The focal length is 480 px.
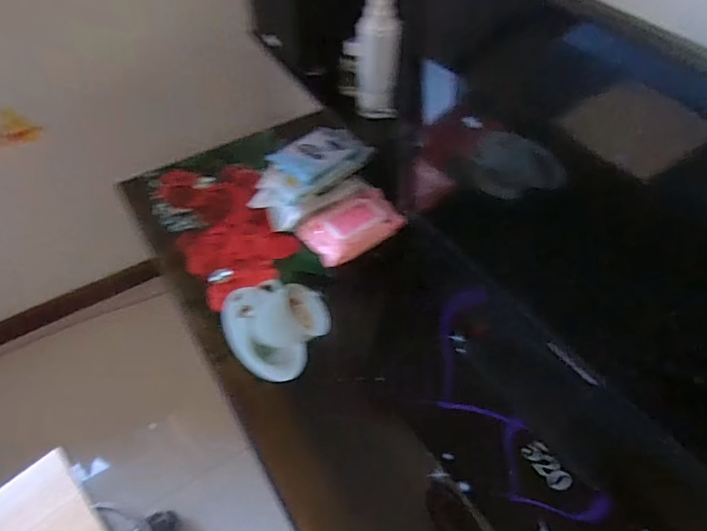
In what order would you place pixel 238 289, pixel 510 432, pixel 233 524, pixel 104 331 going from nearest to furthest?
pixel 510 432 < pixel 238 289 < pixel 233 524 < pixel 104 331

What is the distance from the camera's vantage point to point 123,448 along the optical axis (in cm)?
241.6

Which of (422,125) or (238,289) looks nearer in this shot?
(238,289)

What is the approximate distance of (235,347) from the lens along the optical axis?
69.4 centimetres

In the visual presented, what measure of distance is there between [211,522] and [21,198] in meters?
1.093

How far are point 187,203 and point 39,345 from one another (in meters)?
1.386

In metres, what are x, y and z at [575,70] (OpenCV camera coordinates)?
(0.368, -0.324, 0.805)

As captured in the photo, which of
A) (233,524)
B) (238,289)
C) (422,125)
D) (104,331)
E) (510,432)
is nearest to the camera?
(510,432)

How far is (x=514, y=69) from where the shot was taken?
865 millimetres

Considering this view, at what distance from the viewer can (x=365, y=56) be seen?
2.055 feet

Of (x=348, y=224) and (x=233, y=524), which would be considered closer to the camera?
(x=348, y=224)

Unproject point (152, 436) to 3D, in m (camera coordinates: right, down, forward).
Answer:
(-1.041, 0.888, 2.506)

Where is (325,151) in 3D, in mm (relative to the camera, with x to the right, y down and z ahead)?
(-47, -186, 793)

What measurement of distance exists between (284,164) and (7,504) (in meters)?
0.749

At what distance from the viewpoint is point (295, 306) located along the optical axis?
29.14 inches

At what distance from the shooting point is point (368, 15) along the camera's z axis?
59.7 cm

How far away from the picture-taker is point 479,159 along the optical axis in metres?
0.862

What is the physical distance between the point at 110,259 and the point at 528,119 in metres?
1.590

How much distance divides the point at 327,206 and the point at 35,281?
131.6 centimetres

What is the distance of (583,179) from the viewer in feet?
2.540

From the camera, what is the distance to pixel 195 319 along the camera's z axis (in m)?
0.766

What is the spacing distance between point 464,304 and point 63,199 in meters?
1.447

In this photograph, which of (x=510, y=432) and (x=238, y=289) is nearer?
(x=510, y=432)
